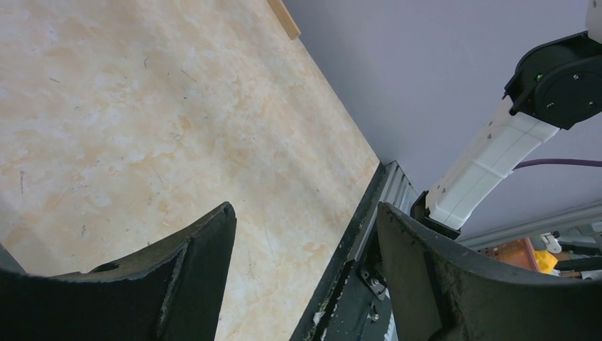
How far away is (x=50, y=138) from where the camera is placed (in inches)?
10.24

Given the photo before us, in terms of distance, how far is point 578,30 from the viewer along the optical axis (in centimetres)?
56.3

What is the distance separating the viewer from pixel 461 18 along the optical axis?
0.625 meters

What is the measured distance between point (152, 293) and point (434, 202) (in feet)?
1.484

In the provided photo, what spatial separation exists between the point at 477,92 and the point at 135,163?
686mm

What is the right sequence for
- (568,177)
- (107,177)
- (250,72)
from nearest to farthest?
1. (107,177)
2. (250,72)
3. (568,177)

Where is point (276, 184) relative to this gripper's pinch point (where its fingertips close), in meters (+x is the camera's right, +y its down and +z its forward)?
(-0.043, 0.001, 0.299)

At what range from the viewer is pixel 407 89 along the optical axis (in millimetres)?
732

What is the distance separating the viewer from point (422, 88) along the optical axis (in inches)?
28.23

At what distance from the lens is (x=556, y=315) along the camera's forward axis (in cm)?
4.6

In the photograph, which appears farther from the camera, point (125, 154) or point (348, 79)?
point (348, 79)

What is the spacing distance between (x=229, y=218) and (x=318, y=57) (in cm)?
71.3

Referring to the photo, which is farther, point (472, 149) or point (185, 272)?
point (472, 149)

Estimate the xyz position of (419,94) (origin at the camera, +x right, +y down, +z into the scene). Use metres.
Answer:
(0.270, -0.181, 0.725)

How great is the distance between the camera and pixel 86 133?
11.15 inches

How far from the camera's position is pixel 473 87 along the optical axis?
0.675 metres

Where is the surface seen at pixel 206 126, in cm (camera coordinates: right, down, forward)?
(-12.9, -5.7, 39.4)

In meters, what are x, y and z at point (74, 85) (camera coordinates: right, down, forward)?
(-0.223, -0.082, 0.292)

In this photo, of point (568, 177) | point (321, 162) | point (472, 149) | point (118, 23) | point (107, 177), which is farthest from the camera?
point (568, 177)

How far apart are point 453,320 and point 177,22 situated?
487 millimetres

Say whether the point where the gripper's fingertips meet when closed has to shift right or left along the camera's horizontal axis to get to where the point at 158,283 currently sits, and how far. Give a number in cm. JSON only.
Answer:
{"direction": "left", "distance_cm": 3.5}

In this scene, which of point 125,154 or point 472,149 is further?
point 472,149

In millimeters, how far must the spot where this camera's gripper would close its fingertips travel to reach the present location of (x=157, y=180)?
227

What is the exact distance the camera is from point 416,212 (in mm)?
505

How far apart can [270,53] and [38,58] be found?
37.3 centimetres

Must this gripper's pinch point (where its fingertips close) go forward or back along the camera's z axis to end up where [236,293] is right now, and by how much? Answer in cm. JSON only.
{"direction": "forward", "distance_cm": 18.0}

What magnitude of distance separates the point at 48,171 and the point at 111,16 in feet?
0.686
